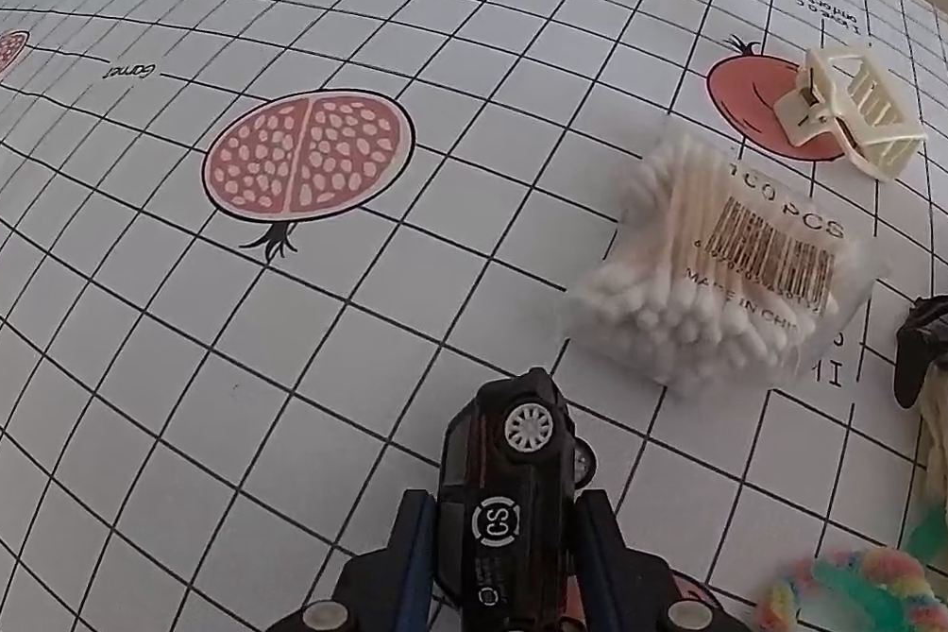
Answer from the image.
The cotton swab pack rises 3.7 cm from the table.
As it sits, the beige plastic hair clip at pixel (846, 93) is 2.8 cm tall.
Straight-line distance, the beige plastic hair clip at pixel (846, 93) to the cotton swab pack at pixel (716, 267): 11.9 cm.
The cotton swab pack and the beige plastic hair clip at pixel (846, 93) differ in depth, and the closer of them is the cotton swab pack.
